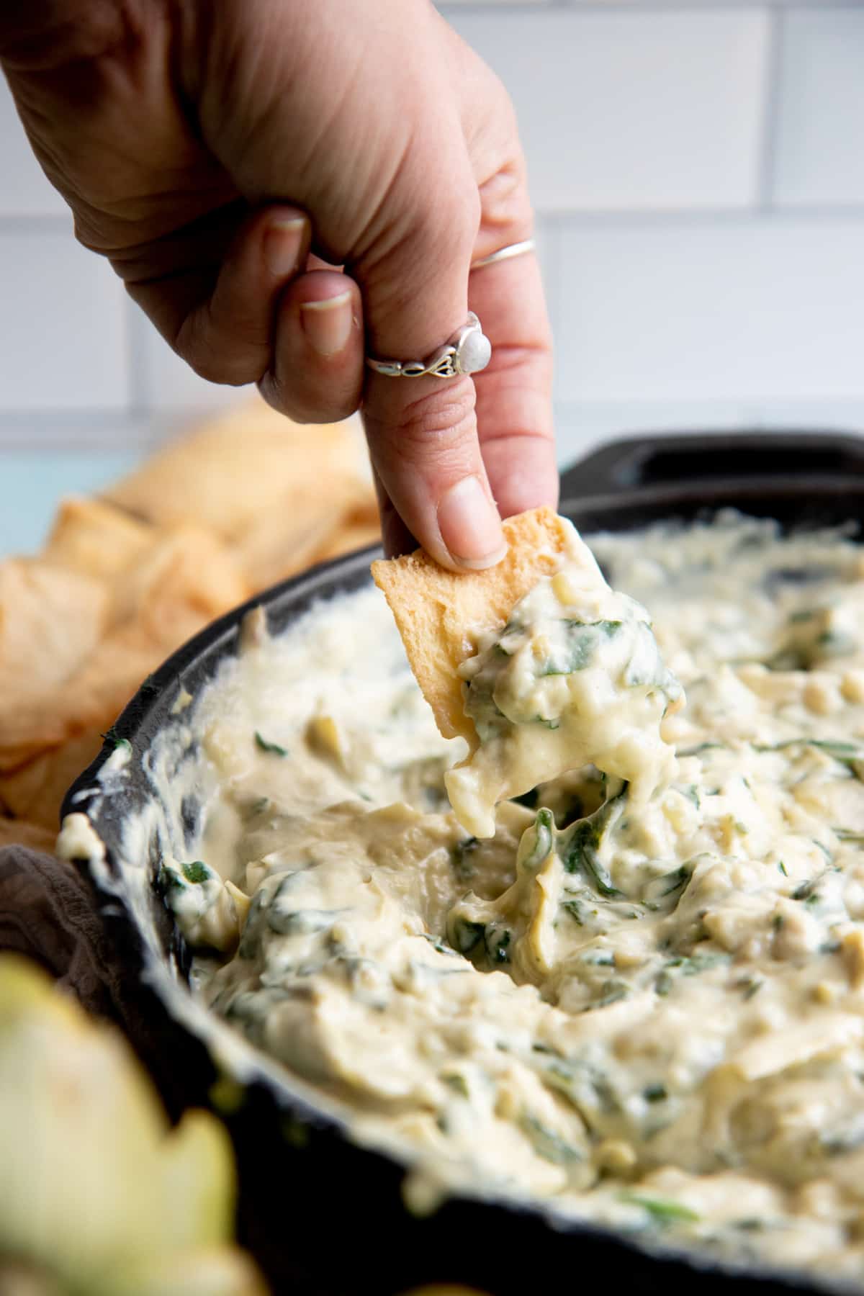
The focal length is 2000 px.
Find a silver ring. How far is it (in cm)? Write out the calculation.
Position in the image: (444, 358)
Edges: (376, 372), (489, 343)
Span in the image = √((489 − 376)² + (372 − 343)²) = 117 px
Actual span ≈ 2.0 cm
Distance from the camera = focal length × actual span / span in the image = 2000 × 2.0 / 117 = 34.2 cm
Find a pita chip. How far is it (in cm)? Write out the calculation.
Position in the image: (465, 607)
Edges: (413, 672), (541, 508)
Span in the image = √((541 − 413)² + (672 − 508)²) = 208 px
Actual span ≈ 3.5 cm
Distance from the camera = focal length × actual span / span in the image = 2000 × 3.5 / 208 = 33.7 cm
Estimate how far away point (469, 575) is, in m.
0.346
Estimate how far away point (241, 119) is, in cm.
30.5
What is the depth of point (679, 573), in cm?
44.3
